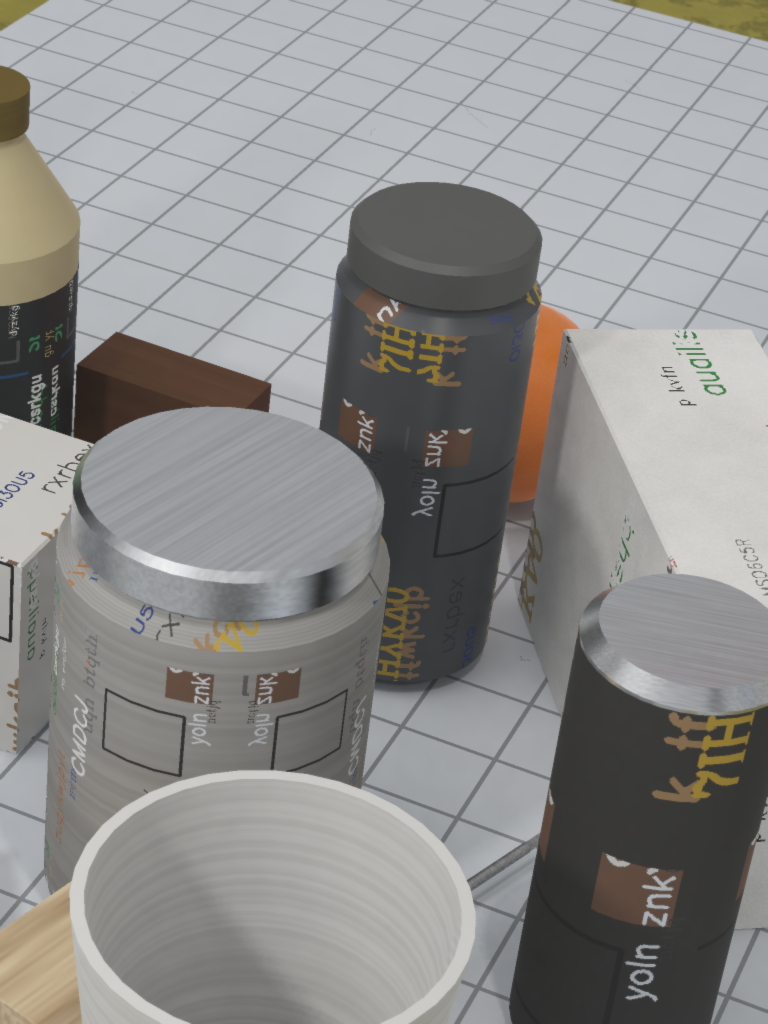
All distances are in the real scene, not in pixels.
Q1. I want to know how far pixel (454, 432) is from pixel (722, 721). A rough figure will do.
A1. 17 centimetres.

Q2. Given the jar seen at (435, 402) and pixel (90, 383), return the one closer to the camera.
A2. The jar seen at (435, 402).

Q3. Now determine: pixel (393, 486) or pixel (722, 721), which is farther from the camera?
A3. Pixel (393, 486).

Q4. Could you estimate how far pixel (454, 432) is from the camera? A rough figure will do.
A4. 72 centimetres.

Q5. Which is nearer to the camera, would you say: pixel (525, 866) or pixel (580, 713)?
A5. Pixel (580, 713).

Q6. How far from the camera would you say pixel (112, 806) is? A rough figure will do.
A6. 64 centimetres.

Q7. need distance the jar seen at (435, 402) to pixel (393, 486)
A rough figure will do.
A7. 3 centimetres.

